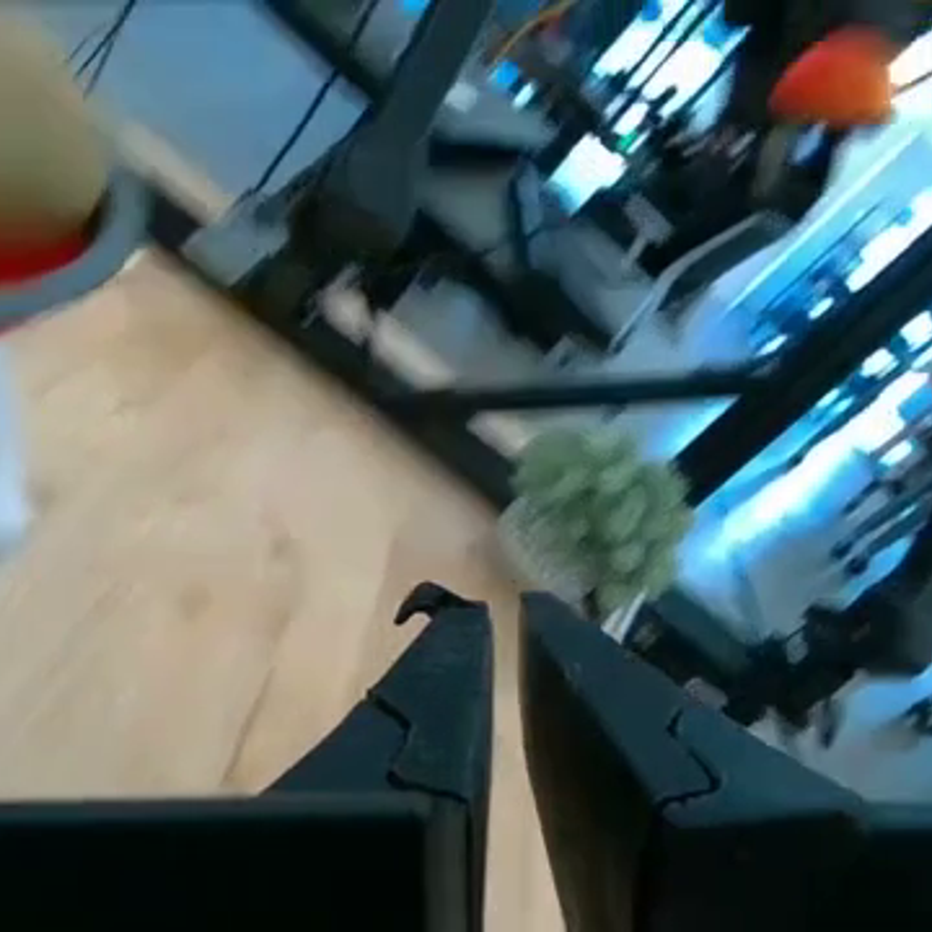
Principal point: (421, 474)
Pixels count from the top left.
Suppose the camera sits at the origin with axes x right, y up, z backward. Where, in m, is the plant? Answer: (0.129, -0.015, -0.599)
